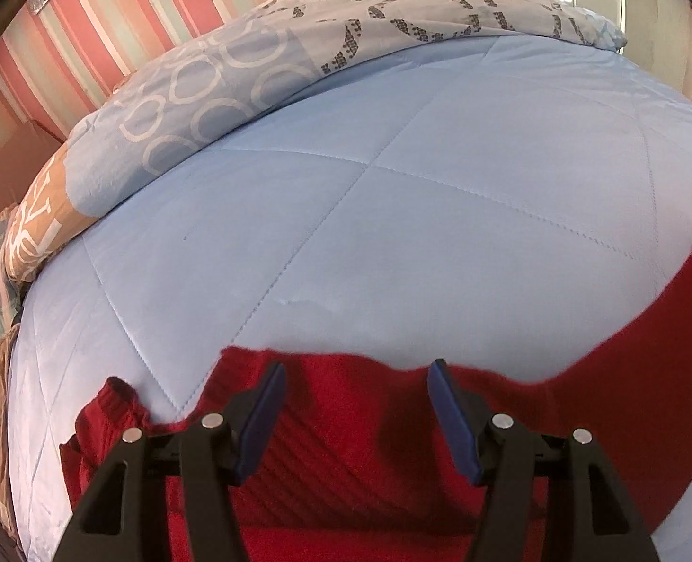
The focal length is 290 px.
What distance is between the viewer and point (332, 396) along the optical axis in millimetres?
132

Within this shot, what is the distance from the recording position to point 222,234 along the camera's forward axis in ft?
0.782

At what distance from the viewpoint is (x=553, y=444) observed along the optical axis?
63 mm

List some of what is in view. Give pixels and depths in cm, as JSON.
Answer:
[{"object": "red knitted sweater", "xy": [355, 472], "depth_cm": 11.1}, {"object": "pale blue quilted bedspread", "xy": [355, 237], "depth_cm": 19.4}]

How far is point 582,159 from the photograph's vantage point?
17.2 cm

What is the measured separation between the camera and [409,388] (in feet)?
0.415

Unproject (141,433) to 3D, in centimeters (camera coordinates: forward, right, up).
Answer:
(6.3, -6.3, -4.5)

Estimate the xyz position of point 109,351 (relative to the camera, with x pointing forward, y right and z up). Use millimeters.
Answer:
(218, -242, -70)

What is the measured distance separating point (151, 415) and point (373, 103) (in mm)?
366

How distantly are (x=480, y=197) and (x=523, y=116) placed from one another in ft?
0.449

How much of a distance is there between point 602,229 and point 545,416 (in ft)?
0.454

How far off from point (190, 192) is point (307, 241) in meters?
0.203

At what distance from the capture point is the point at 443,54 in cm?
30.3

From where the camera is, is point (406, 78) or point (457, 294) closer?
point (457, 294)

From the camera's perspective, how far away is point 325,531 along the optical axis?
0.096 m

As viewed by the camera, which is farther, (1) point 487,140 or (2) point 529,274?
(1) point 487,140

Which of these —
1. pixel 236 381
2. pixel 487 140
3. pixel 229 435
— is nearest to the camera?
pixel 229 435

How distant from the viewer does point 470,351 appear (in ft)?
0.452
